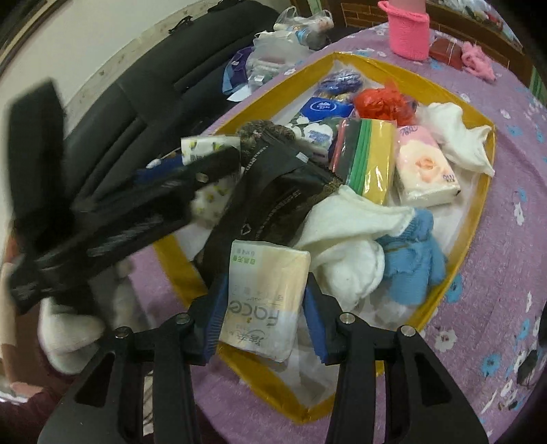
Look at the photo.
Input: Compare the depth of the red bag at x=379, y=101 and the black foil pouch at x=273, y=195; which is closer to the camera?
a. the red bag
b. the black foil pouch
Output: b. the black foil pouch
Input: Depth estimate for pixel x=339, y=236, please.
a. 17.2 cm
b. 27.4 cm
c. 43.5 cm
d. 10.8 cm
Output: d. 10.8 cm
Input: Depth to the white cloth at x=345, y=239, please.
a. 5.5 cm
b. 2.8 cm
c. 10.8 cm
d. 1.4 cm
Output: c. 10.8 cm
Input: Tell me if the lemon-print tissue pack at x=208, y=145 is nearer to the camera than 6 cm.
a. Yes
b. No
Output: b. No
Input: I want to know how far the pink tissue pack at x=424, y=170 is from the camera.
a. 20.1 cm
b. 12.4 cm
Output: b. 12.4 cm
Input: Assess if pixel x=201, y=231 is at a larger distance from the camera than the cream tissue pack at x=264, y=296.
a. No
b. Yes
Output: b. Yes
